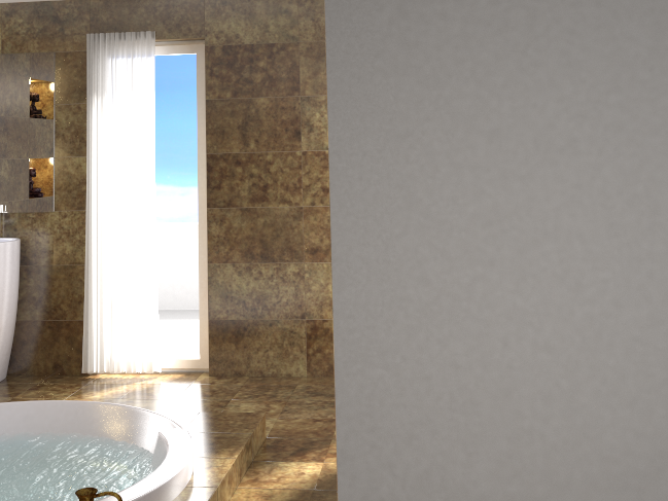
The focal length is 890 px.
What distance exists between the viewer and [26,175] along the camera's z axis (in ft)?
19.7

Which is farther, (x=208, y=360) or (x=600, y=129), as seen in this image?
(x=208, y=360)

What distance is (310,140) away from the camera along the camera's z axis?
5.76 meters

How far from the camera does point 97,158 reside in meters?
5.90

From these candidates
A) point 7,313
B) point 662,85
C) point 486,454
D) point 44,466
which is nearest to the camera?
point 662,85

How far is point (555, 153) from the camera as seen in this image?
6.15 feet

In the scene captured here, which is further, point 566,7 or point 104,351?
point 104,351

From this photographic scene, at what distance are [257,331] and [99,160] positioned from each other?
153 cm

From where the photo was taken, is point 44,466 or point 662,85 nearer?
point 662,85

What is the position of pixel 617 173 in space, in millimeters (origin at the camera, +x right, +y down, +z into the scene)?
(588, -161, 1865)

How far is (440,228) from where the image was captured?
1.92m

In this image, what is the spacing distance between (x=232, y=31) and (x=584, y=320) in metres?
4.31

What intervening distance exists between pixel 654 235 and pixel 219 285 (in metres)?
4.30

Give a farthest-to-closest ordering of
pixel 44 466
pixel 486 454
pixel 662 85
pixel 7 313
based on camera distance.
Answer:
pixel 7 313 > pixel 44 466 > pixel 486 454 > pixel 662 85

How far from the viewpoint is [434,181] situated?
191 centimetres

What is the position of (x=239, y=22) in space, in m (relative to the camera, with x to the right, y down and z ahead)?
(-0.63, -1.49, 5.72)

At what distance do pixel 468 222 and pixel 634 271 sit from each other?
0.35 metres

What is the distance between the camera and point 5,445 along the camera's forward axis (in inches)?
175

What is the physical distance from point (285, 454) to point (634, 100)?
3.06 meters

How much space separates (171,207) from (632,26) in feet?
64.0

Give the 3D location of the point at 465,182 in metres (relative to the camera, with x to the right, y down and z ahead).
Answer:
(0.28, -0.14, 1.90)

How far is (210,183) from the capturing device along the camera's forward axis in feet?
19.2

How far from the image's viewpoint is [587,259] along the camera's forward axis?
1893 millimetres
